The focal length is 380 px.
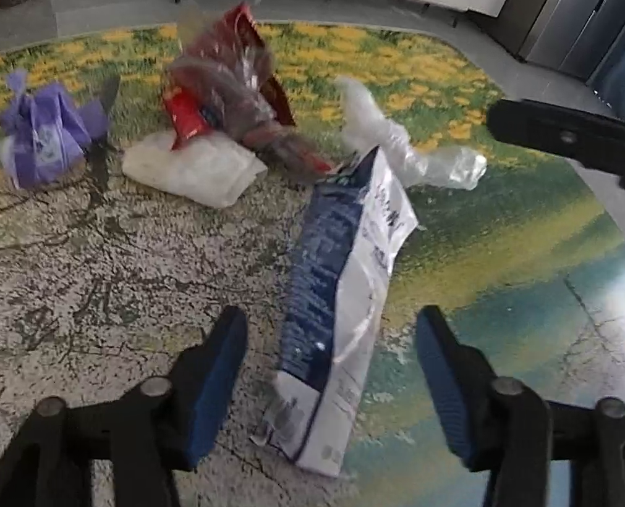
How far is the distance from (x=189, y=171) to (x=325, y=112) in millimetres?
117

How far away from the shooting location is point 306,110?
249mm

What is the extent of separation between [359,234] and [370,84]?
205 mm

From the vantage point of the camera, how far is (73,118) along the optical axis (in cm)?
15.7

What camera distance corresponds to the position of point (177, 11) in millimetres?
1182

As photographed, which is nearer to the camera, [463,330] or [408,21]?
[463,330]

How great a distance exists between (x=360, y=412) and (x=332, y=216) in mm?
82

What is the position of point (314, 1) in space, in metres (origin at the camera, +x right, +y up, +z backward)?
(-0.002, 1.170, -1.492)

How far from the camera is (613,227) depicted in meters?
0.262

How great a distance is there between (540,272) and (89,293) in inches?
9.98

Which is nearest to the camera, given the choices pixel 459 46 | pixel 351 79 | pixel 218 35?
pixel 218 35

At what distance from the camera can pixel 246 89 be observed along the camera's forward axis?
184mm

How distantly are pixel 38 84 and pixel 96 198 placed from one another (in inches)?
5.48

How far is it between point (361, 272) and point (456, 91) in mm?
273

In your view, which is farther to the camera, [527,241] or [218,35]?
[527,241]

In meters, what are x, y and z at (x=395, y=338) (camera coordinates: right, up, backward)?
(0.038, -0.040, -0.170)

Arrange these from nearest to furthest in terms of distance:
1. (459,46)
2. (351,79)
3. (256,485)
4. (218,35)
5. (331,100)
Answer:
(256,485) → (218,35) → (351,79) → (331,100) → (459,46)

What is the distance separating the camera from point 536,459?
0.053 meters

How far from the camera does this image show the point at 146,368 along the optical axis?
0.454 feet

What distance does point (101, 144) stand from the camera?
19.4 cm

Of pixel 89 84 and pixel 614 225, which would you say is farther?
pixel 614 225

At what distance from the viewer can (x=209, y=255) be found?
0.173 m

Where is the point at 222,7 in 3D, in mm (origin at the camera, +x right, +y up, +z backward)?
(-379, 981, -1268)
